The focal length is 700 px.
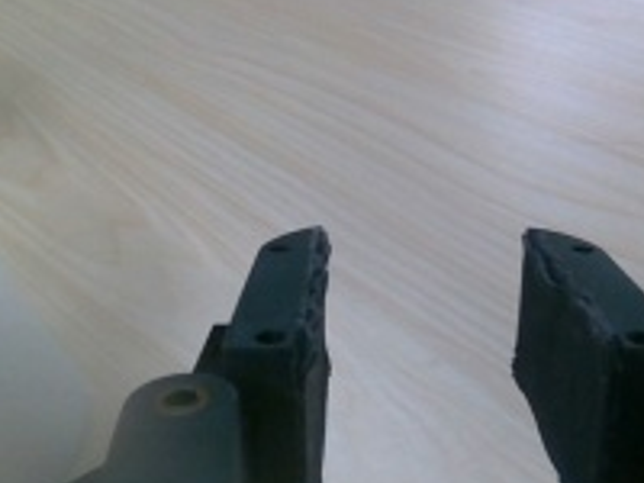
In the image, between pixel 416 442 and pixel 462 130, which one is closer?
pixel 416 442

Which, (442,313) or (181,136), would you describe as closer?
(442,313)

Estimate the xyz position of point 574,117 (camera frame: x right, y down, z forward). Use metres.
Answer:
(0.112, -0.055, 0.304)

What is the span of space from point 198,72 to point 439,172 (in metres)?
0.163

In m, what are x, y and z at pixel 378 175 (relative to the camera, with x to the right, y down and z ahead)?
(0.025, -0.028, 0.302)

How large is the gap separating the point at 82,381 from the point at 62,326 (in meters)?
0.034

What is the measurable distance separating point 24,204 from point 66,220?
30 millimetres

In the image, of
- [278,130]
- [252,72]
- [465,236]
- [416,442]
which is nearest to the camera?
[416,442]

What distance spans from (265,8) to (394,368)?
0.274 metres

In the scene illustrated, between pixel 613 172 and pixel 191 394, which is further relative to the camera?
pixel 613 172

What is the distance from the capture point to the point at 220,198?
1.024 ft

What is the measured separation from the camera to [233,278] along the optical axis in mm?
276

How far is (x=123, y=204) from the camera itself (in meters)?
0.323

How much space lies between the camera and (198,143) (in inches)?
13.53

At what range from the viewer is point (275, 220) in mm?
295

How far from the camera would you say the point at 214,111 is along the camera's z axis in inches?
14.23

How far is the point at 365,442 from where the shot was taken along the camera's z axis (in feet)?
0.713

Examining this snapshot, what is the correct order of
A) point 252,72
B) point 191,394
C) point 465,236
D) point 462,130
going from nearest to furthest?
point 191,394
point 465,236
point 462,130
point 252,72

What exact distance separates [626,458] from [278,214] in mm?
234

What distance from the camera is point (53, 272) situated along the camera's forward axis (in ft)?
0.989

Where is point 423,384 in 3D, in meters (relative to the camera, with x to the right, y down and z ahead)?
(0.033, 0.047, 0.227)

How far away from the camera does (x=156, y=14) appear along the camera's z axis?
1.471 feet

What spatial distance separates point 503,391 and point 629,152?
4.95 inches
